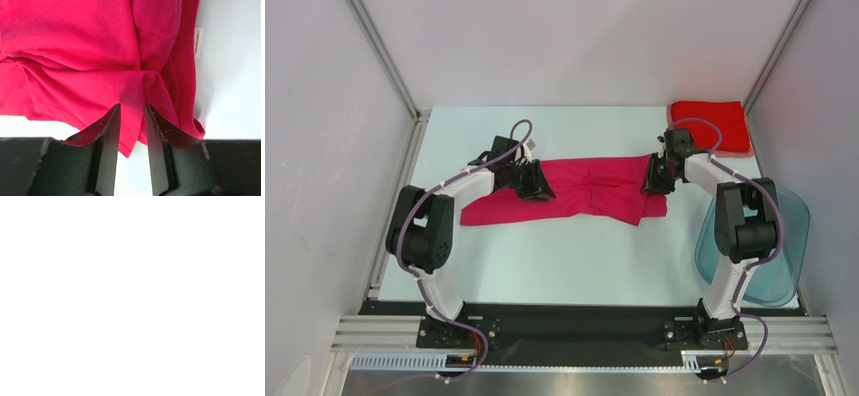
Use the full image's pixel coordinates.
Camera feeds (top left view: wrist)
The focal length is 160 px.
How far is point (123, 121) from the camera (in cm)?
18.1
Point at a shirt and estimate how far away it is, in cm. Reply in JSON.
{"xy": [82, 49], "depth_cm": 15.8}
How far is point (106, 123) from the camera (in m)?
0.101
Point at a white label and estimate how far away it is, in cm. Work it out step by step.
Pixel: (198, 40)
Opposite edges: (195, 58), (199, 27)
Apparent span = sqrt((199 - 195)^2 + (58 - 27)^2) = 31 px
Physical span: about 2.6 cm
Distance from the camera = focal length * physical span / apparent span = 160 * 2.6 / 31 = 13.4 cm
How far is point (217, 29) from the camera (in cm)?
12.6
